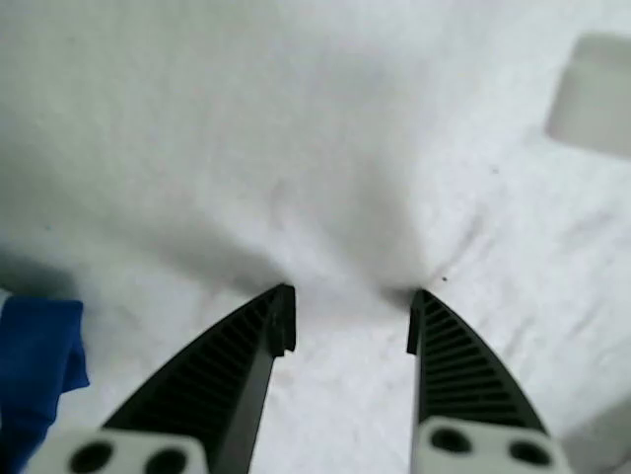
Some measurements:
[request] I want to know how far the spot at (158, 32) is from the camera. Use mm. Roughly is fine.
[reply] 84 millimetres
[request] So how far is the spot at (22, 335) from the spot at (214, 374)? Use mm. Roughly is fine.
[reply] 53 millimetres
[request] How far is the spot at (214, 374) from me, looking through this camera? Use mm. Roughly is fine.
[reply] 92 millimetres
[request] how far away is the spot at (162, 343) from the camera in this shot
Use mm. Roughly is fine.
[reply] 137 millimetres
[request] Give me the range from the camera to the spot at (22, 335). Use mm. Roughly is fine.
[reply] 108 millimetres
[request] Q: distance between the spot at (158, 32) and the spot at (163, 73)? Use mm. Roughly is fine.
[reply] 8 millimetres
[request] is the camera less than 80 millimetres away from the spot at (253, 147)
[reply] no
[request] What depth does the camera see the spot at (163, 73) at? Use mm. Roughly is fine.
[reply] 89 millimetres
